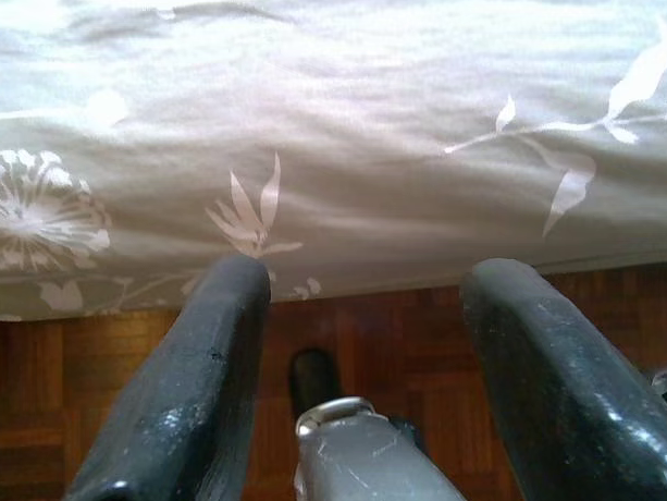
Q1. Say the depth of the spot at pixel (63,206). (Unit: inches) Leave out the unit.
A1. 10

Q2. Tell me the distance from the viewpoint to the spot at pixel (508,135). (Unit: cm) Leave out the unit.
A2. 25

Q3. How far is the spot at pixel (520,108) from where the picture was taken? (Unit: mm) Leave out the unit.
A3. 244

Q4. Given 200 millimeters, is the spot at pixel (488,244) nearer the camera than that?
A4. no

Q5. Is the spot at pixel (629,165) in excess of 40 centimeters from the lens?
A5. no

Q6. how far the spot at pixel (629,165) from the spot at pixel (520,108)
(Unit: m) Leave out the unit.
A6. 0.07

